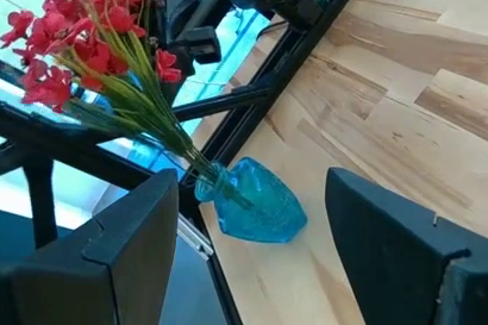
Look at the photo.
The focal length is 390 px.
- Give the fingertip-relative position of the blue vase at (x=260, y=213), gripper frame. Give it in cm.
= 2.9 right, then 17.7 down, then 24.4 forward
